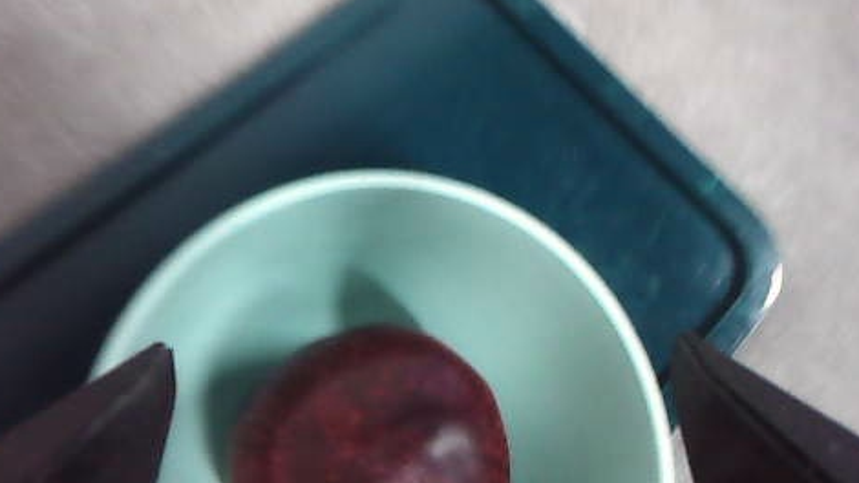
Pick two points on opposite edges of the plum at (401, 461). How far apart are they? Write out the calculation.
Actual span ≈ 6.1 cm
Edge pixels: (233, 461), (509, 461)
Apparent span = 509 - 233 = 276 px
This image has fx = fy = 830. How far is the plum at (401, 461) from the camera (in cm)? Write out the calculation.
Depth = focal length * actual span / apparent span = 830 * 6.1 / 276 = 18.3 cm
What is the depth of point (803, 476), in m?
0.086
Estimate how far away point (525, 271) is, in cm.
20.2
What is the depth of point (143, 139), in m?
0.239
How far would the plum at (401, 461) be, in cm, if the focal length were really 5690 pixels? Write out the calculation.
Depth = focal length * actual span / apparent span = 5690 * 6.1 / 276 = 125.8 cm
